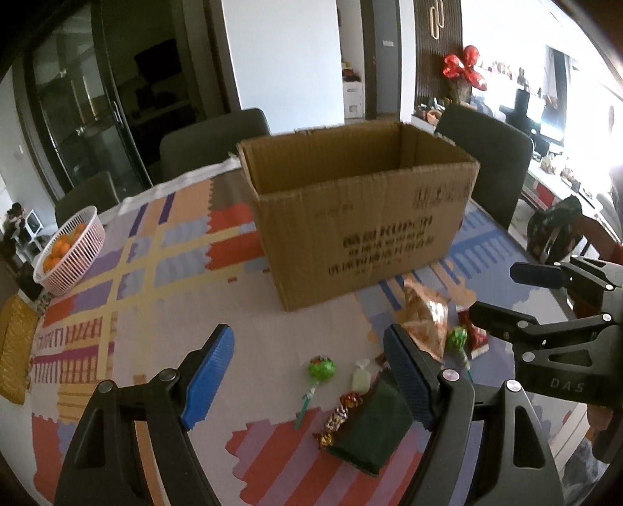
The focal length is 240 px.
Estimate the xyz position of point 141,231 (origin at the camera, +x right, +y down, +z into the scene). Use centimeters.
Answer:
(-35.9, -7.2, 42.1)

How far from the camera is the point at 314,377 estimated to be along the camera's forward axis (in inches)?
8.17

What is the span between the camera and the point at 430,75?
5.358 feet

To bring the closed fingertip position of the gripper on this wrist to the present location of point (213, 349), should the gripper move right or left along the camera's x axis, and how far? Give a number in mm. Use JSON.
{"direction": "left", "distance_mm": 40}

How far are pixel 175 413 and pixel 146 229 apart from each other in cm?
49.2

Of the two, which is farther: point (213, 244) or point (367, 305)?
point (213, 244)

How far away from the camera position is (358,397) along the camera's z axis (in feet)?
0.617

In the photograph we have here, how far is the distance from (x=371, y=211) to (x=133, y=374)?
33.3 cm

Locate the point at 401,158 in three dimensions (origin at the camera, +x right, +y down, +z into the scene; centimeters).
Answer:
(13.9, -16.0, 31.5)

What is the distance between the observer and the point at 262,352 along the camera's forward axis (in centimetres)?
24.1

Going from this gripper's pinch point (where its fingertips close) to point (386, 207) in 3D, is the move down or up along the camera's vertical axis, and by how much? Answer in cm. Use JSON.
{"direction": "up", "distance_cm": 8.3}

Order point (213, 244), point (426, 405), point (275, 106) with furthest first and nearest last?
point (275, 106) > point (213, 244) > point (426, 405)

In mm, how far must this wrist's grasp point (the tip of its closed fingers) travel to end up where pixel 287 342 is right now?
127

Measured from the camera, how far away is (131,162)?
113.7 cm

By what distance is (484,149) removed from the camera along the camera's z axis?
54.0 cm

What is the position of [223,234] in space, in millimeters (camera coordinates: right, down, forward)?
(-141, -49, 374)

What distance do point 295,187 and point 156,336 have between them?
27.4 centimetres

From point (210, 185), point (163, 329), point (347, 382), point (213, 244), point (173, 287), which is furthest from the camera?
point (210, 185)

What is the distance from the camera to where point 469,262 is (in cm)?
29.0

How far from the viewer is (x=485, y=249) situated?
0.303m

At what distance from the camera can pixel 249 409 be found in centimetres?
20.0

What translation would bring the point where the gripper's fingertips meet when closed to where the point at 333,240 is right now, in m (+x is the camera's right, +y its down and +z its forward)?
(0.021, -0.055, 0.072)

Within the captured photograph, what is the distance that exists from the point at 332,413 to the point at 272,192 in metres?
0.269

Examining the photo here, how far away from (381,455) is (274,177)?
1.057 ft

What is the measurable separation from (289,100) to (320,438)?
1.427 metres

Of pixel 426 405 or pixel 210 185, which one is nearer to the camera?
pixel 426 405
